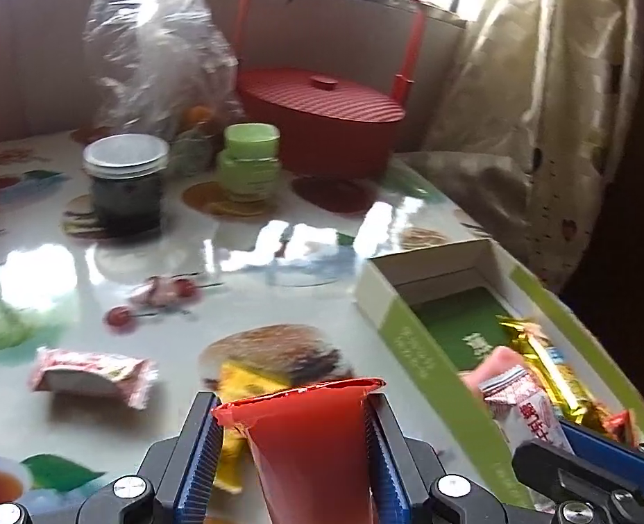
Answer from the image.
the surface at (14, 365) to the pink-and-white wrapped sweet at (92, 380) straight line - 6.3 cm
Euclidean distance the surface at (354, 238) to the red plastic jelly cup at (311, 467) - 30.5 cm
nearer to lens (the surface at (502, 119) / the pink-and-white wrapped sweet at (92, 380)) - the pink-and-white wrapped sweet at (92, 380)
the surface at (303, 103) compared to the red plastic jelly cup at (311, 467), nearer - the red plastic jelly cup at (311, 467)
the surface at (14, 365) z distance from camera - 20.4 cm
